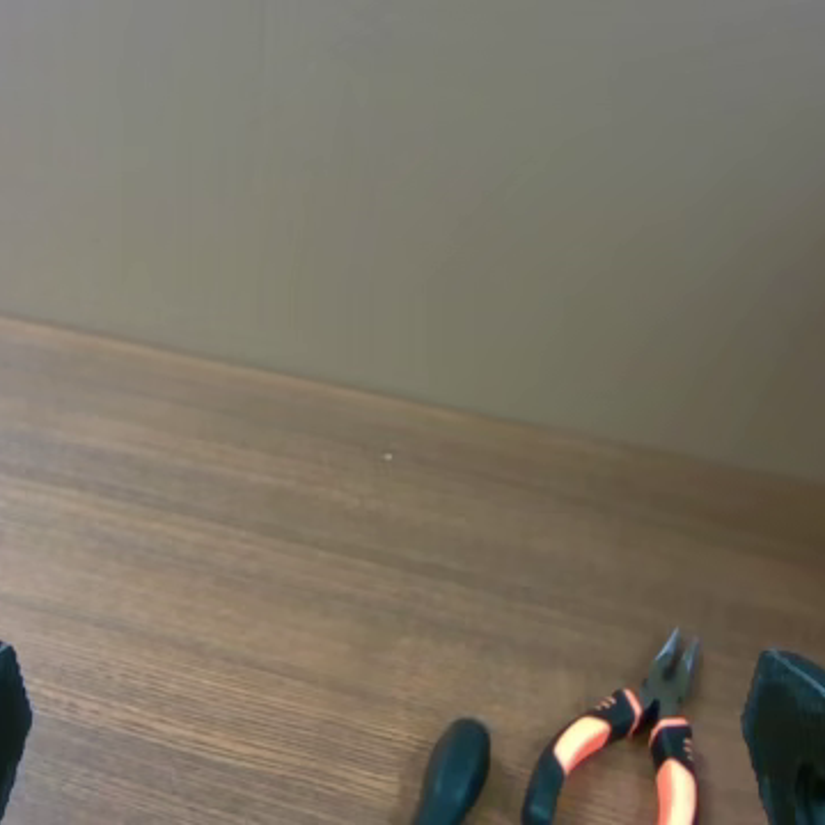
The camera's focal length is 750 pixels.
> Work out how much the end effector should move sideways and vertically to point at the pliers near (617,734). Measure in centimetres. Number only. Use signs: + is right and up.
(10.2, -19.7)
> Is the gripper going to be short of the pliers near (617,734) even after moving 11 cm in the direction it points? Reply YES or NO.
YES.
